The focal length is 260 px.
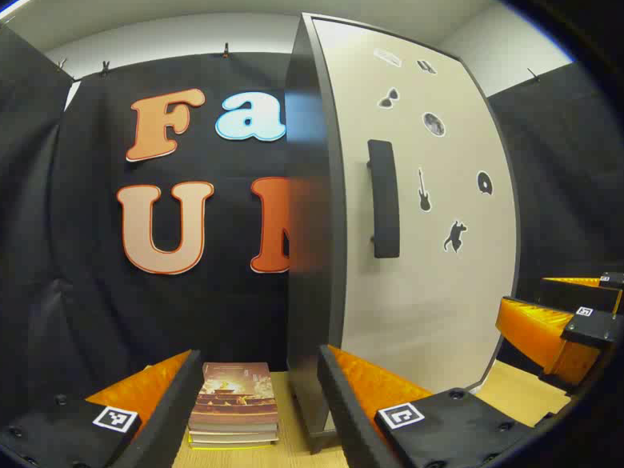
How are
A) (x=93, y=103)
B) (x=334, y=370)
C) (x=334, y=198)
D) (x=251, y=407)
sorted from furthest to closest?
(x=93, y=103)
(x=251, y=407)
(x=334, y=198)
(x=334, y=370)

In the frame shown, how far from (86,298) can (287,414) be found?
0.722m

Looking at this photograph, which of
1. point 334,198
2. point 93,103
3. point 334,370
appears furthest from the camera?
point 93,103

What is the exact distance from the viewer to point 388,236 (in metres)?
0.271

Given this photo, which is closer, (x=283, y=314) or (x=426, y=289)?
(x=426, y=289)

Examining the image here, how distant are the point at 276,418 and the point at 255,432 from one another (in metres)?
0.058

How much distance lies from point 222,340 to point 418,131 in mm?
764

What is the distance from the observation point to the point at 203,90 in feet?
2.333

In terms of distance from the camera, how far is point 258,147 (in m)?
0.734

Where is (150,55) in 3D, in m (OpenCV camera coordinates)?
(-0.610, -0.862, 0.659)

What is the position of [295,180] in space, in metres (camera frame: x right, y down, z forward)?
(-0.032, -0.128, 0.534)

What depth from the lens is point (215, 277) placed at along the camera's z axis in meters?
0.684

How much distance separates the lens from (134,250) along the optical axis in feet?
2.071

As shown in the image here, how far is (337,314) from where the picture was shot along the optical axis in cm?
29.2

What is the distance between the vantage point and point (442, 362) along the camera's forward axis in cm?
32.7

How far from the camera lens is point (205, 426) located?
1.011ft

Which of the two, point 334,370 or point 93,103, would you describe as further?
point 93,103

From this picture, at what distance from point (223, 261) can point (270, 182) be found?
0.931 ft

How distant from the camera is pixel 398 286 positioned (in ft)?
0.990

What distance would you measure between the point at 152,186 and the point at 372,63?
2.232 feet

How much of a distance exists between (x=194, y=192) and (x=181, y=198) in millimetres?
43

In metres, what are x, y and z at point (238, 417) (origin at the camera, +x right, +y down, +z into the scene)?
(-0.112, 0.375, 0.340)

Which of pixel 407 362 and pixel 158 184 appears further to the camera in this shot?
pixel 158 184
